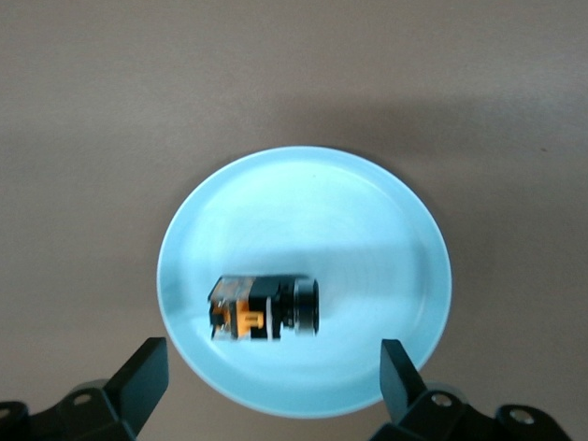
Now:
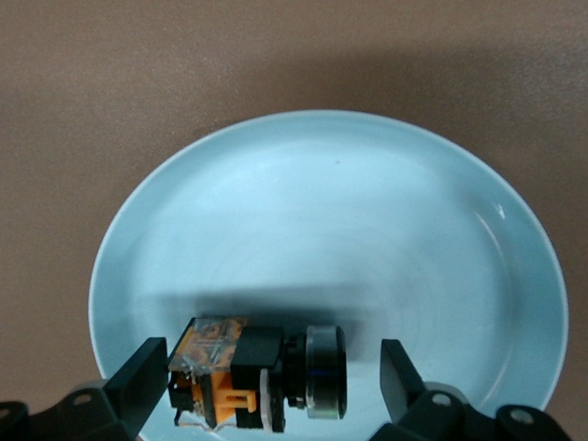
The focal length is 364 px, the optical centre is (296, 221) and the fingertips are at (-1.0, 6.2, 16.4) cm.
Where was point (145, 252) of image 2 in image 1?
[192, 233]
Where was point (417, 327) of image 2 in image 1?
[366, 281]
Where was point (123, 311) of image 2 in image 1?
[176, 271]
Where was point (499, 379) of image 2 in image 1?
[419, 316]
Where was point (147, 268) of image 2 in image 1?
[193, 242]
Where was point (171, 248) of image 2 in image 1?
[209, 229]
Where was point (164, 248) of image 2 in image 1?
[205, 229]
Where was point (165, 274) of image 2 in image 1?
[205, 246]
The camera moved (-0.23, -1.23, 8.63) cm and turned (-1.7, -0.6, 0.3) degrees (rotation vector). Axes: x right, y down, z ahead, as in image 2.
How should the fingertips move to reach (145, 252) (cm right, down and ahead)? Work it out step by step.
In image 1: (192, 233)
Lens distortion: small
With the camera's turn undone = (192, 233) rotated by (1.7, 0.6, -0.3) degrees = (196, 223)
Shift in x = 196 - 145 = 51 px
Pixels from centre = 196 - 296 = -100 px
Depth = (focal length · move right - pixels from centre · move ahead) / shift = (364 · (-0.23) - (-100) · 8.63) / 51 = (-83.72 - (-863)) / 51 = 779.28 / 51 = 15.3 cm
Right of the camera = (x - centre x) · depth / focal length = (145 - 296) · 15.3 / 364 = -6.3 cm
Down from the camera = (y - centre y) · depth / focal length = (252 - 221) · 15.3 / 364 = 1.3 cm
Offset = (right, down, depth) - fingertips = (-6.3, 1.3, 15.3) - (-1.0, 6.2, 16.4) = (-5.3, -4.9, -1.1) cm
If I closed now, would that point be between the fingertips? no
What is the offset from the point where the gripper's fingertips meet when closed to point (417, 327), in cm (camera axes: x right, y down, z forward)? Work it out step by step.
In image 1: (366, 281)
Lens distortion: small
With the camera's turn undone = (366, 281) rotated by (1.7, 0.6, -0.3) degrees = (370, 270)
Shift in y = 270 - 327 = -57 px
Pixels from centre = 270 - 221 = 49 px
Depth = (focal length · move down - pixels from centre · move ahead) / shift = (364 · (-1.23) - 49 · 8.63) / (-57) = (-447.72 - 422.87) / (-57) = -870.59 / (-57) = 15.3 cm
Right of the camera = (x - centre x) · depth / focal length = (417 - 296) · 15.3 / 364 = 5.1 cm
Down from the camera = (y - centre y) · depth / focal length = (327 - 221) · 15.3 / 364 = 4.5 cm
Offset = (right, down, depth) - fingertips = (5.1, 4.5, 15.3) - (-1.0, 6.2, 16.4) = (6.1, -1.7, -1.1) cm
If I closed now, would that point be between the fingertips? no
